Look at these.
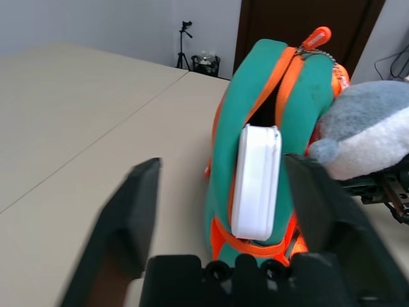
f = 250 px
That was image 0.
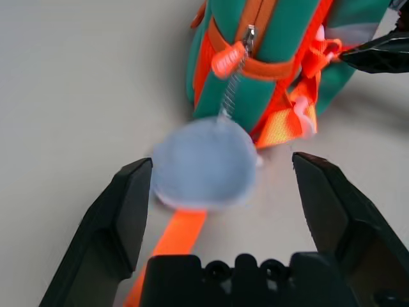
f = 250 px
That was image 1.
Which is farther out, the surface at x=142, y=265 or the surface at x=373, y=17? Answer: The surface at x=373, y=17
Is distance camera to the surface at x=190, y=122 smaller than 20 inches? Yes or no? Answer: Yes
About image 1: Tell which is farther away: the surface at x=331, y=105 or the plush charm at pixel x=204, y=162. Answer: The surface at x=331, y=105
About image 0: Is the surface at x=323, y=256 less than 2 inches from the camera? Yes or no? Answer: No
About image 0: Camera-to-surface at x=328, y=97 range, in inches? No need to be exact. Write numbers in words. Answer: Eight inches
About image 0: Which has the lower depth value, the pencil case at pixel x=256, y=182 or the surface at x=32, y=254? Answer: The pencil case at pixel x=256, y=182
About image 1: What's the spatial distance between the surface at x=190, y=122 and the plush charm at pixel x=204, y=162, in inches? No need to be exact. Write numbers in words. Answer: Two inches
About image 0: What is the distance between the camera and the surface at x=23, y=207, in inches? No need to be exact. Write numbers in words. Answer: Fourteen inches
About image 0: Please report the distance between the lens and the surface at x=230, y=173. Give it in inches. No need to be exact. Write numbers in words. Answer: Eight inches
